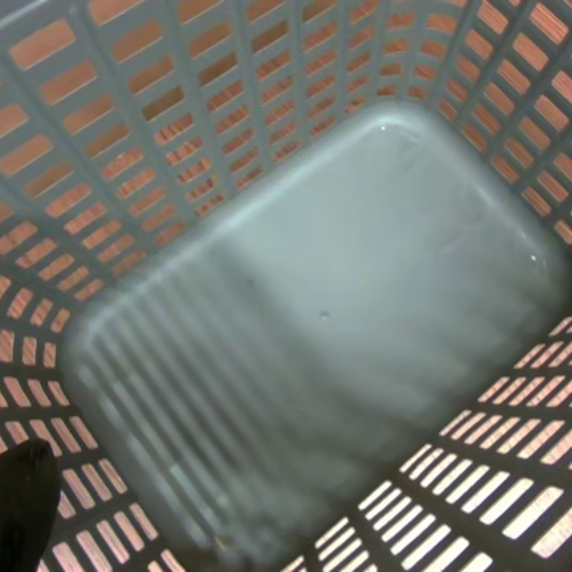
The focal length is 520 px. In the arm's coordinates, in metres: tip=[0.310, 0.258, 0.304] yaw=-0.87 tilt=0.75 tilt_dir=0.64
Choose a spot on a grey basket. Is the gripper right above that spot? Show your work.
Grey basket: at (40, 129)
Going straight down, the gripper lands at: (296, 448)
Error right in the image: about -0.124 m
Error up in the image: about 0.143 m
Image right, in the arm's axes = (cos(yaw), sin(yaw)) = (cos(-0.87), sin(-0.87)) = (0.645, -0.764)
Image up, in the arm's axes = (-sin(yaw), cos(yaw)) = (0.764, 0.645)
Move = error right * image right + error up * image up = -0.124 * (0.645, -0.764) + 0.143 * (0.764, 0.645) = (0.029, 0.187) m
New position = tip + move = (0.310, 0.258) + (0.029, 0.187) = (0.339, 0.445) m
Length of the move = sqrt(0.029^2 + 0.187^2) = 0.189 m
Lined up (within 0.02 m)? 0.189 >= 0.02, so no
